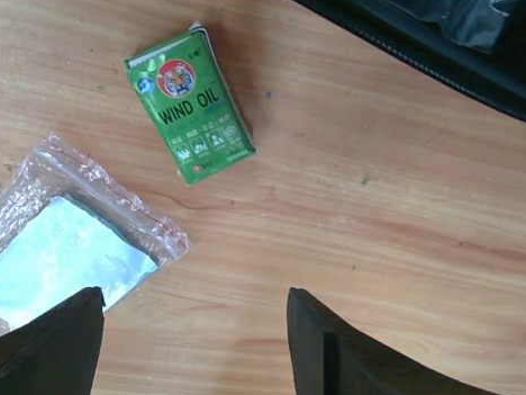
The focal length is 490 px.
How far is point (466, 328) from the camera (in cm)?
29.6
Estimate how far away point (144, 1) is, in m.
0.192
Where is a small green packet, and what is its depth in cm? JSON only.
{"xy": [175, 75], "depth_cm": 18.9}
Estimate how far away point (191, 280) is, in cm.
26.9
